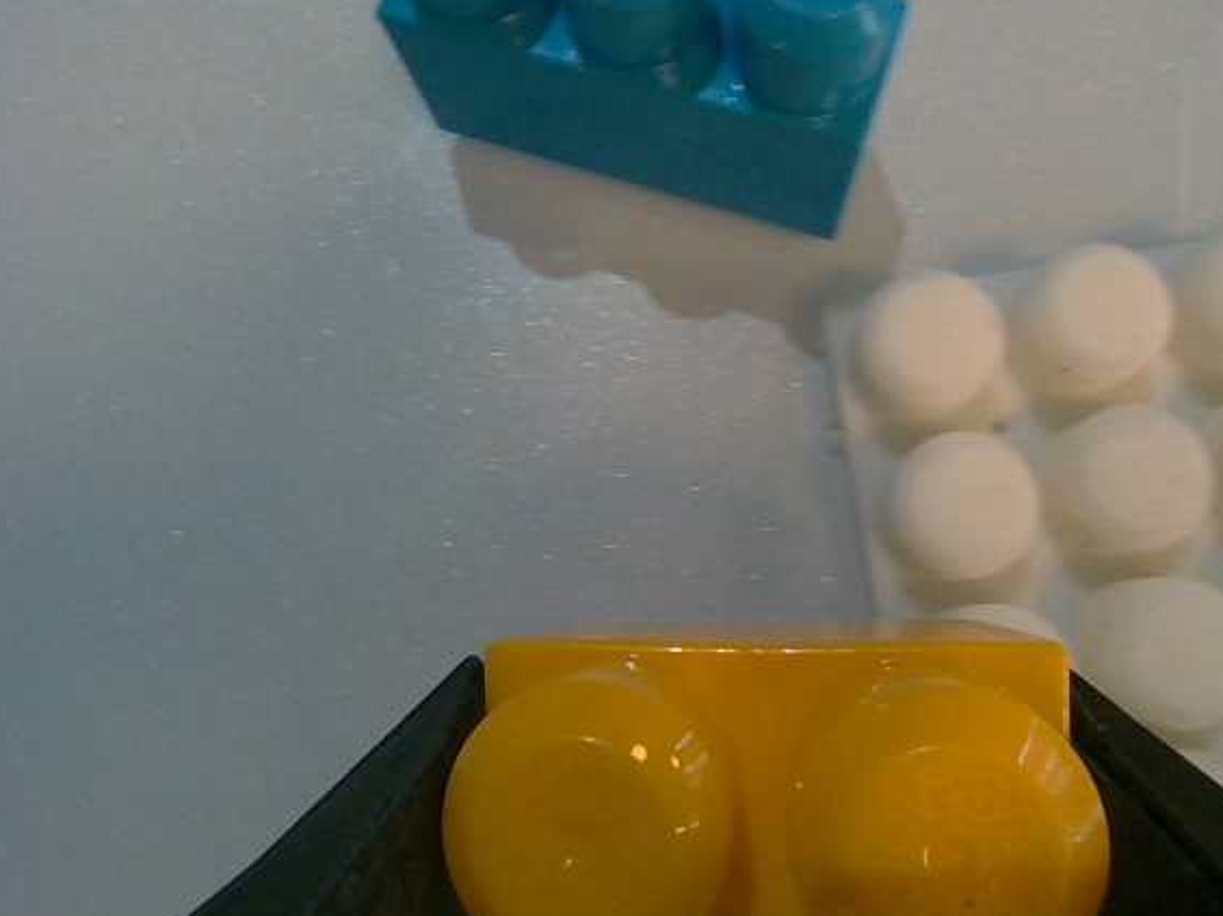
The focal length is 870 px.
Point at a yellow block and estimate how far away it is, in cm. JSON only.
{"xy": [877, 789], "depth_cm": 7.0}
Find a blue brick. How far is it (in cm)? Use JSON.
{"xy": [678, 126], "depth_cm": 16.2}
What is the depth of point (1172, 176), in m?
0.190
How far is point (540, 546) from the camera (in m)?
0.183
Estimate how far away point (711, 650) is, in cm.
8.3
